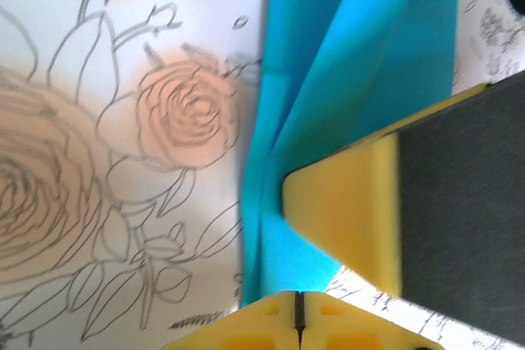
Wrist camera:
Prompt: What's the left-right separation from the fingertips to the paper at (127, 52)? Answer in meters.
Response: Left by 0.039 meters

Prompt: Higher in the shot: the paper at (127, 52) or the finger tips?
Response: The paper at (127, 52)

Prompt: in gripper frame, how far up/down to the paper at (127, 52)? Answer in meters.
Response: Up by 0.062 meters

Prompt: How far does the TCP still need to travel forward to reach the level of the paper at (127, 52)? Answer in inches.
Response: 0.6 inches

